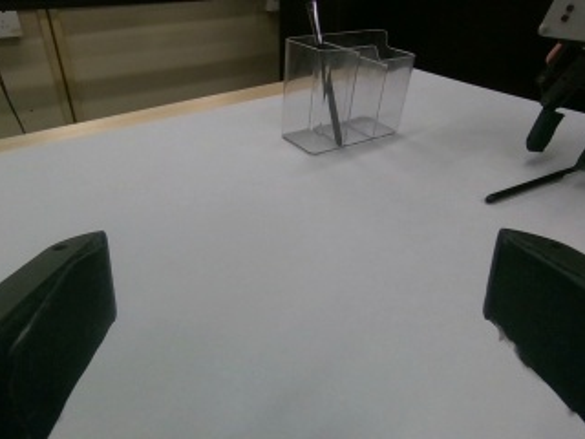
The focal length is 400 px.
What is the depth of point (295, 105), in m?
0.394
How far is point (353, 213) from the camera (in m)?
0.317
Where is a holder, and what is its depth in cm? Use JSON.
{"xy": [346, 75], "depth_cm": 36.6}
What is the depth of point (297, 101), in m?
0.390
